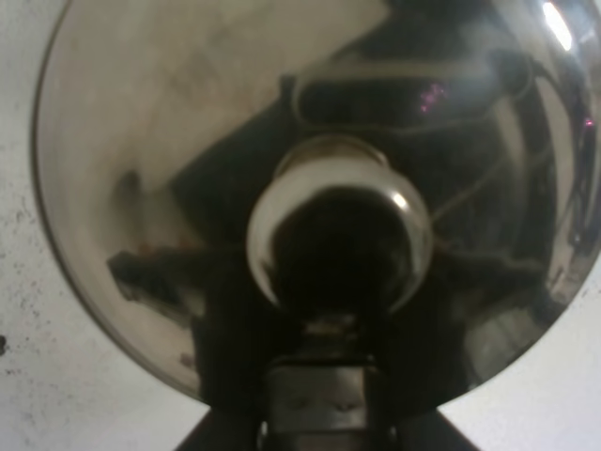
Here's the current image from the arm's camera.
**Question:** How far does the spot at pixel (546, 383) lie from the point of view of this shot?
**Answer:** Close to 18.5 centimetres.

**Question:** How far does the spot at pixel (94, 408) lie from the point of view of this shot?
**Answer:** Close to 18.9 centimetres.

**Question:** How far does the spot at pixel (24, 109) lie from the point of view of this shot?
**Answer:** Close to 16.0 centimetres.

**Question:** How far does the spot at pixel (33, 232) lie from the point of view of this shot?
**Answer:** Close to 17.1 centimetres.

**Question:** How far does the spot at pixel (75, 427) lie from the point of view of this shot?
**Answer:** Close to 19.2 centimetres.

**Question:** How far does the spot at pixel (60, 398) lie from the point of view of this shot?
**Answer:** Close to 18.8 centimetres.

